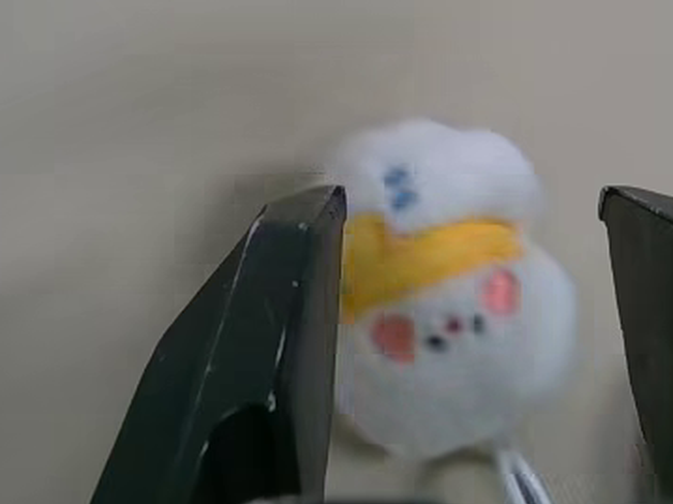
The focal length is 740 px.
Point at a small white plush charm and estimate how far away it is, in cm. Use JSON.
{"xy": [458, 313], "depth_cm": 14.5}
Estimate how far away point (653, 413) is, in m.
0.084
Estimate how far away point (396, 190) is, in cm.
14.9
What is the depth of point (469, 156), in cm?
15.5
